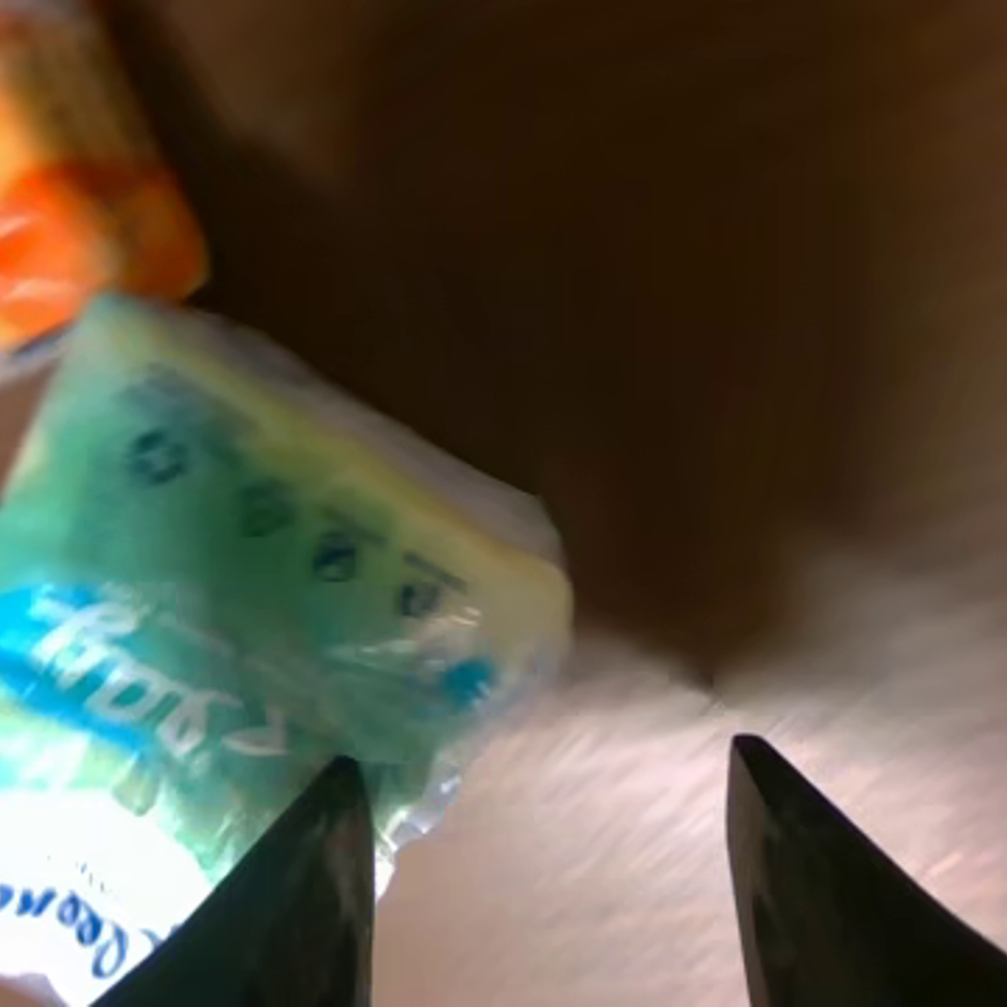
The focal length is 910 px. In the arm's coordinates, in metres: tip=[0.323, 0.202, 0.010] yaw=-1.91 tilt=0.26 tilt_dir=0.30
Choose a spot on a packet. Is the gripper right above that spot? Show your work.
Packet: pixel (258, 597)
Spot straight below the gripper: (551, 741)
Offset right in the image ≈ -0.025 m
Offset up in the image ≈ 0.027 m
Image right, in the arm's axes = (cos(yaw), sin(yaw)) = (cos(-1.91), sin(-1.91)) = (-0.333, -0.943)
Image up, in the arm's axes = (-sin(yaw), cos(yaw)) = (0.943, -0.333)
Move = offset right * image right + offset up * image up = -0.025 * (-0.333, -0.943) + 0.027 * (0.943, -0.333) = (0.034, 0.015) m
Target = tip + move = (0.323, 0.202) + (0.034, 0.015) = (0.357, 0.217) m
Distance to move = sqrt(0.034^2 + 0.015^2) = 0.037 m
Lined up (within 0.02 m)? 0.037 >= 0.02, so no
